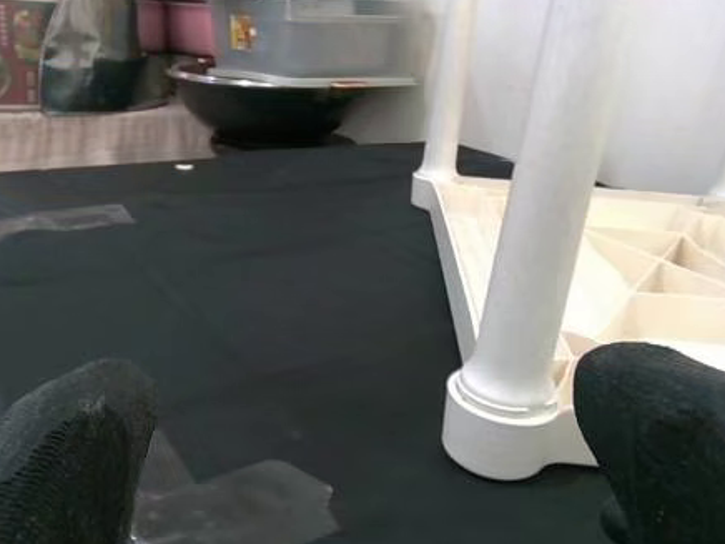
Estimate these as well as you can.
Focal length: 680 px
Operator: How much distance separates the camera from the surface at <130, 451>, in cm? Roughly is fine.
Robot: about 8 centimetres
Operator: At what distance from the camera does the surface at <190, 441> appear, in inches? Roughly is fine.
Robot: about 14 inches
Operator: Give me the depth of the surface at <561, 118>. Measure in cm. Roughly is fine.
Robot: about 31 centimetres
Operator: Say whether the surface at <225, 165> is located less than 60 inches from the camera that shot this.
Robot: yes
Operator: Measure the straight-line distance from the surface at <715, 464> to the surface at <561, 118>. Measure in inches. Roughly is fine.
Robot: about 10 inches
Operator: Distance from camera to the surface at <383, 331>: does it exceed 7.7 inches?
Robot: yes
